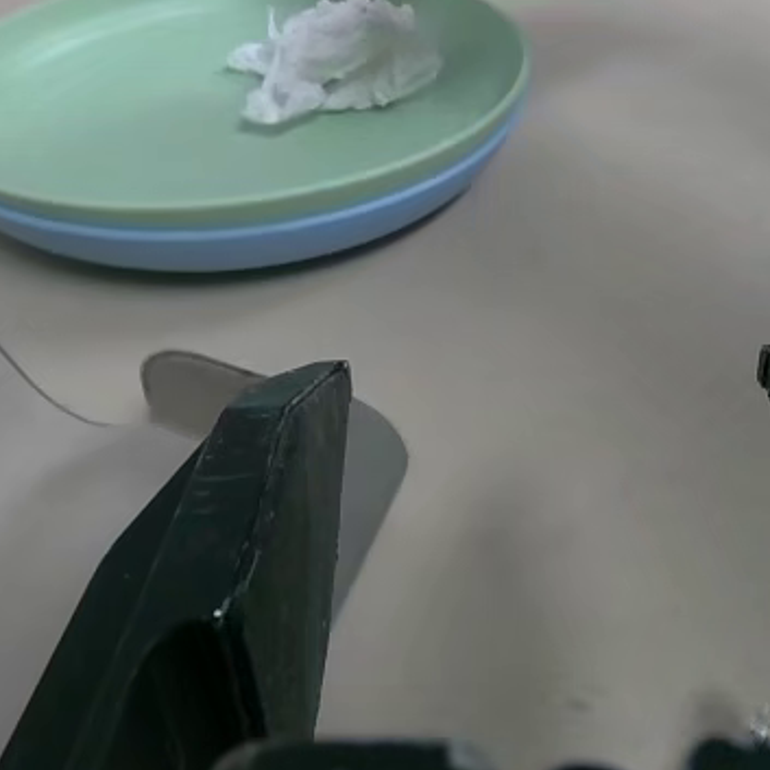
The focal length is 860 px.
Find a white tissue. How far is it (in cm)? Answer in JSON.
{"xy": [352, 53], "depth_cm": 32.3}
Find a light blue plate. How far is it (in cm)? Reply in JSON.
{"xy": [158, 249], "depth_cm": 22.5}
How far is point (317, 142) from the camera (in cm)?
29.3
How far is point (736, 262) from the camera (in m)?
0.257
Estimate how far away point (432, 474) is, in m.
0.191
